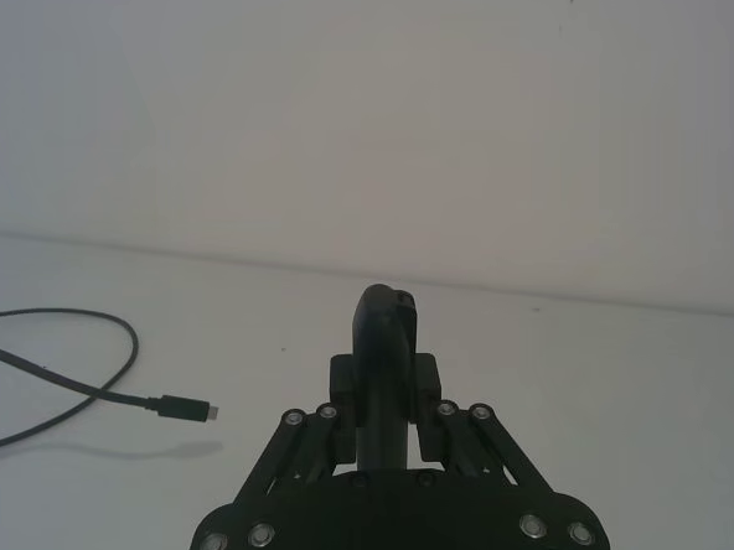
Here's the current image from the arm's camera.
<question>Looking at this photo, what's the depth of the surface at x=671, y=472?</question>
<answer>~335 mm.</answer>
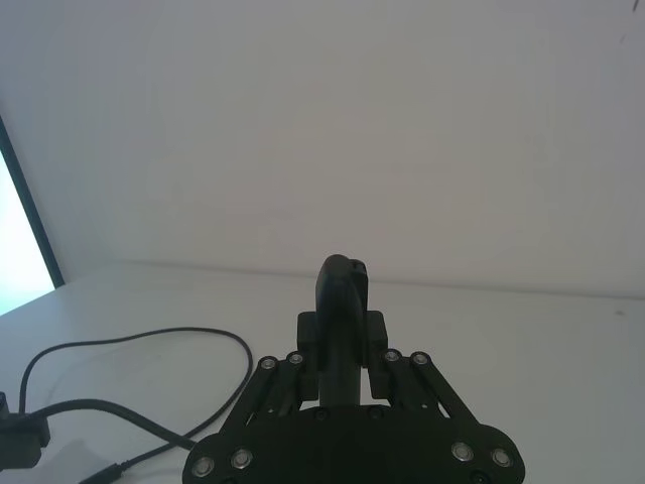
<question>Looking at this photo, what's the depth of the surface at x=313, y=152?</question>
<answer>~508 mm.</answer>
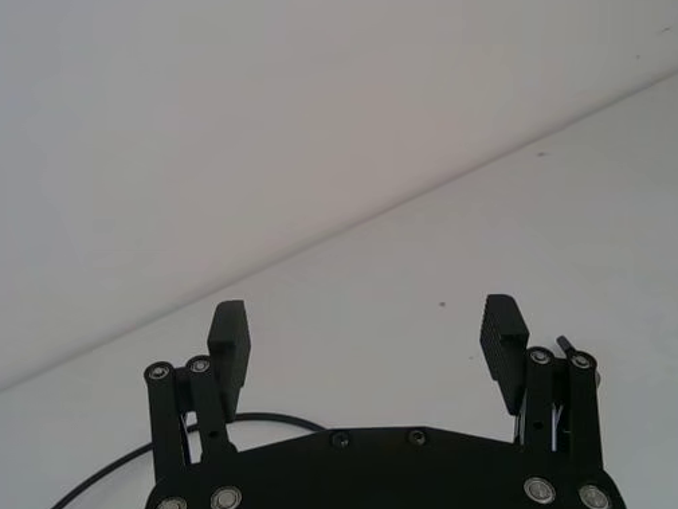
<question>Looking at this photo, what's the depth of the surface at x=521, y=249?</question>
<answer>~458 mm.</answer>
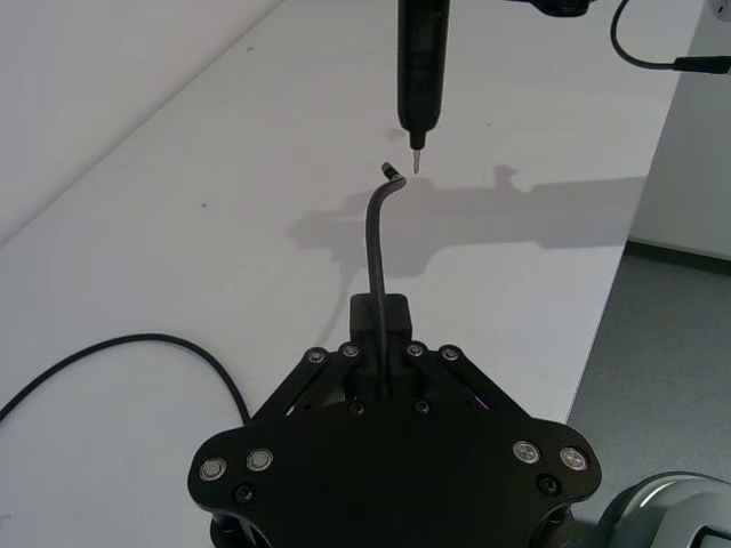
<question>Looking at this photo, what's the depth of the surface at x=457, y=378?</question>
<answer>~138 mm.</answer>
